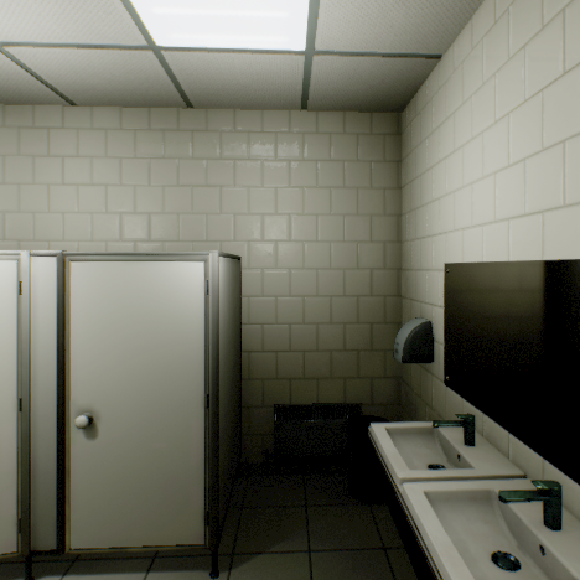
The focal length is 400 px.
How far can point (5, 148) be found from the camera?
3.55 metres

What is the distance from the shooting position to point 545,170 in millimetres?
1524

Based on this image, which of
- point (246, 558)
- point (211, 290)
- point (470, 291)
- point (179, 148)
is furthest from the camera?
point (179, 148)

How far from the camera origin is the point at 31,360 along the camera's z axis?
245 cm

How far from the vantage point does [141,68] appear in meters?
2.80

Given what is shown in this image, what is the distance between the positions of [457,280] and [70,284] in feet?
7.65

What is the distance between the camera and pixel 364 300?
11.9ft

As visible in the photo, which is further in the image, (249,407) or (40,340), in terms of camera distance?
(249,407)

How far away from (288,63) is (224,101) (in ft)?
2.76

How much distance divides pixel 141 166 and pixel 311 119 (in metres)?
1.59

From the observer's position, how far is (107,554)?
276 cm

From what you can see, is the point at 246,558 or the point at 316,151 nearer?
the point at 246,558

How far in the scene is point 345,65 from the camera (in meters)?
2.67

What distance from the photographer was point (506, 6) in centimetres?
177

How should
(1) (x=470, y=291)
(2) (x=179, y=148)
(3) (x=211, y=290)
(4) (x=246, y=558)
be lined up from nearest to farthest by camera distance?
(1) (x=470, y=291), (3) (x=211, y=290), (4) (x=246, y=558), (2) (x=179, y=148)

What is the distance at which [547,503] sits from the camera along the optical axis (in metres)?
1.35

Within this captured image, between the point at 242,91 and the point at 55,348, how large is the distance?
2291 millimetres

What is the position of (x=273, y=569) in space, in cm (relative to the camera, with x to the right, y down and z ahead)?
(-10, 172, 258)

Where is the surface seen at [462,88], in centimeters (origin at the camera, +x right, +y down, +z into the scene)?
(103, -120, 225)

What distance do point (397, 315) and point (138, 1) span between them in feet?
9.75

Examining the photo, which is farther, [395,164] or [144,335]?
[395,164]

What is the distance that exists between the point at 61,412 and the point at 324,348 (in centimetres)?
206

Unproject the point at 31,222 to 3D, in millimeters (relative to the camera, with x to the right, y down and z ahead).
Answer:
(-2266, -607, 3588)
